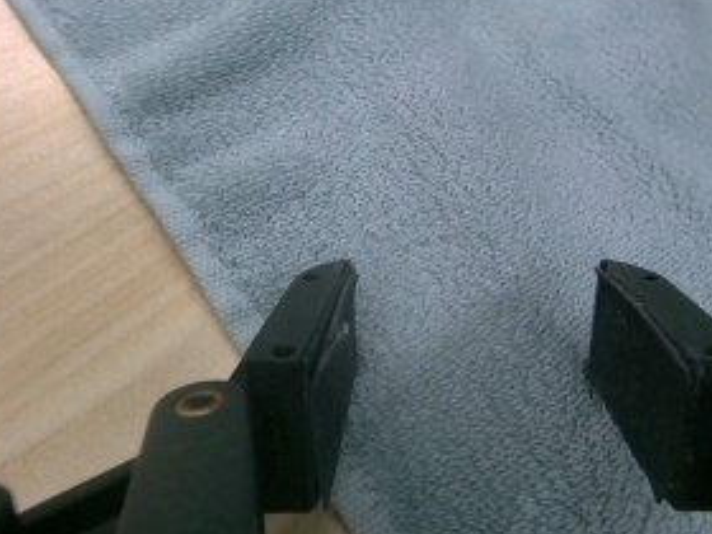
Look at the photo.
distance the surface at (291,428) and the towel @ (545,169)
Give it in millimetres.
Around 89 mm.
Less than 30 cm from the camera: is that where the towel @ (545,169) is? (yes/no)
Yes.
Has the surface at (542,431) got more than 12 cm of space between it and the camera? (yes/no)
No.
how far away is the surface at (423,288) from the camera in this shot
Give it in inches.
4.1 in, roughly.
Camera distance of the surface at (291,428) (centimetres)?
Somewhere near 7.1 cm.
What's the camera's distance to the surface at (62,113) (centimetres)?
Maybe 14.3 cm.
